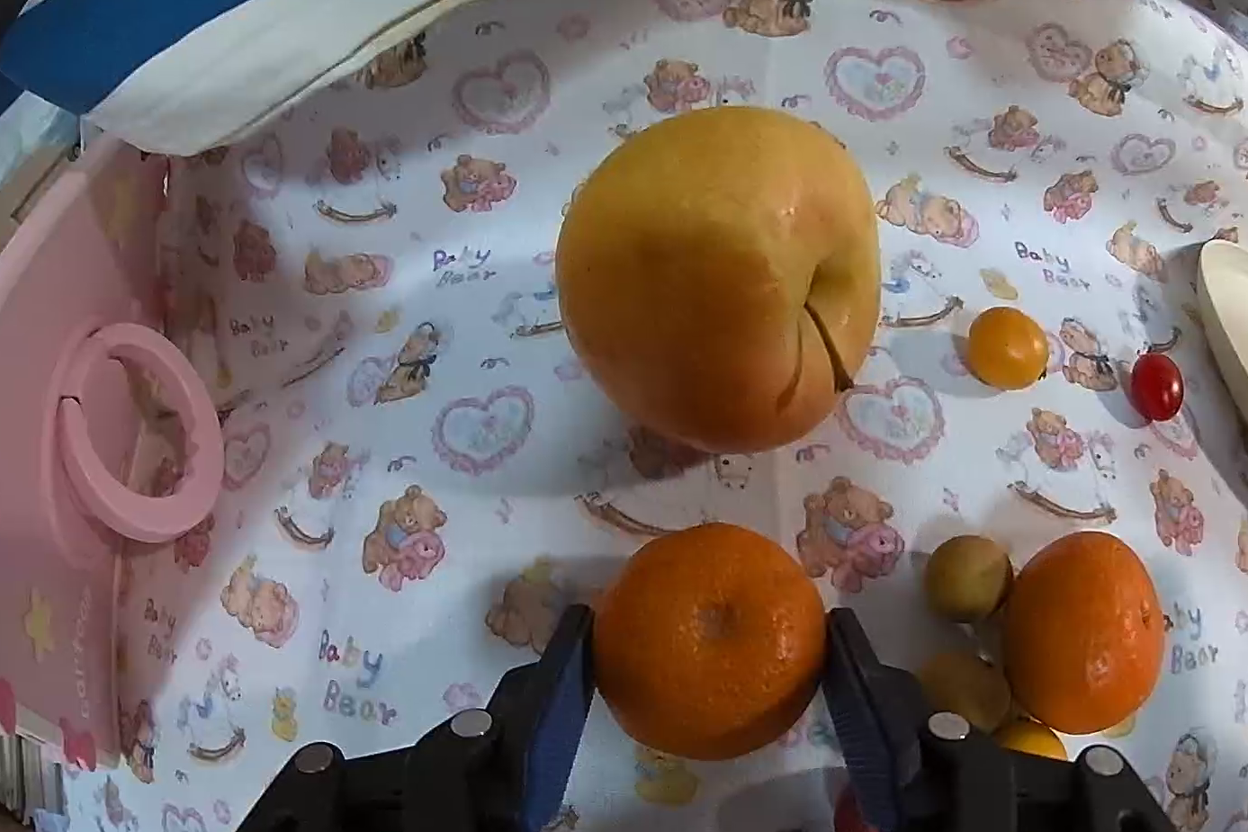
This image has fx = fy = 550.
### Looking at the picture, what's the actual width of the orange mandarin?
approximately 4.5 cm

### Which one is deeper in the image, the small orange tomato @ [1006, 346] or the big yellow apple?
the small orange tomato

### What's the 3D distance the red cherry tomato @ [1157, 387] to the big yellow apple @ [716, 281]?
approximately 17.7 cm

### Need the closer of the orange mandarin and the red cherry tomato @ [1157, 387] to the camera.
the orange mandarin

